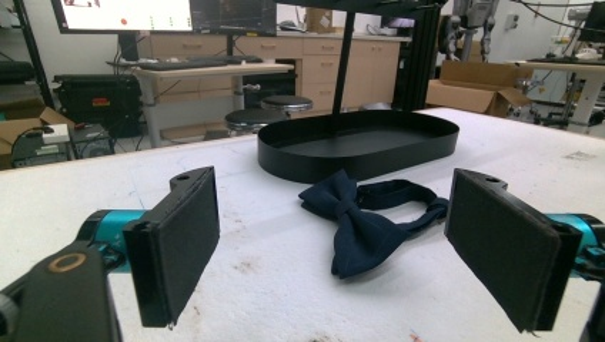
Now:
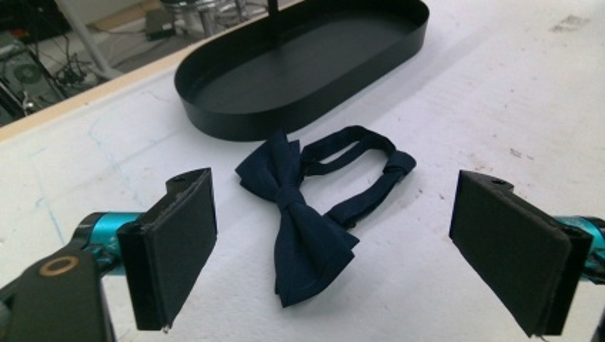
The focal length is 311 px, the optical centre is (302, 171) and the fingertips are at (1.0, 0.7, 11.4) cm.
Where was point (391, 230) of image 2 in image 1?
[435, 250]
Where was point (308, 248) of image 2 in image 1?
[366, 238]
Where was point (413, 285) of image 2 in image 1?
[459, 287]
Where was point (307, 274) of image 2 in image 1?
[363, 255]
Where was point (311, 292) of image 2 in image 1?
[366, 267]
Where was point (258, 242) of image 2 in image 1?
[315, 242]
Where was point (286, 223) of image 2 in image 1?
[345, 222]
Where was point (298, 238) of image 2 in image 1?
[356, 231]
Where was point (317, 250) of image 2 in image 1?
[375, 235]
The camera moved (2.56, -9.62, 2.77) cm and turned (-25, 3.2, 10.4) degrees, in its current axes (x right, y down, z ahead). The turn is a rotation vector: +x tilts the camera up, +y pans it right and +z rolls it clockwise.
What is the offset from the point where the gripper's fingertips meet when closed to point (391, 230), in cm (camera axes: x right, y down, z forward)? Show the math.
In image 1: (435, 250)
Lens distortion: small
Without the rotation = (435, 250) rotated by (25, -3.2, -10.4) degrees = (415, 89)
Shift in y = 89 - 230 = -141 px
Pixels from centre = 89 - 171 = -82 px
Depth = (focal length * move down - pixels from centre * move ahead) / shift = (311 * (-9.62) - (-82) * 2.77) / (-141) = (-2991.82 - (-227.14)) / (-141) = -2764.68 / (-141) = 19.6 cm
Right of the camera = (x - centre x) * depth / focal length = (391 - 302) * 19.6 / 311 = 5.6 cm
Down from the camera = (y - centre y) * depth / focal length = (230 - 171) * 19.6 / 311 = 3.7 cm
Offset = (right, down, depth) - fingertips = (5.6, 3.7, 19.6) - (1.0, 0.7, 11.4) = (4.6, 3.0, 8.2) cm
Between the fingers? no
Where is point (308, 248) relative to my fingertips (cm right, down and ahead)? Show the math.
In image 1: (366, 238)
Lens distortion: small
Without the rotation = (366, 238) rotated by (25, -3.2, -10.4) degrees = (347, 90)
Shift in y = 90 - 248 = -158 px
Pixels from centre = 90 - 171 = -81 px
Depth = (focal length * move down - pixels from centre * move ahead) / shift = (311 * (-9.62) - (-81) * 2.77) / (-158) = (-2991.82 - (-224.37)) / (-158) = -2767.45 / (-158) = 17.5 cm
Right of the camera = (x - centre x) * depth / focal length = (308 - 302) * 17.5 / 311 = 0.3 cm
Down from the camera = (y - centre y) * depth / focal length = (248 - 171) * 17.5 / 311 = 4.3 cm
Offset = (right, down, depth) - fingertips = (0.3, 4.3, 17.5) - (1.0, 0.7, 11.4) = (-0.7, 3.6, 6.1) cm
Between the fingers? no
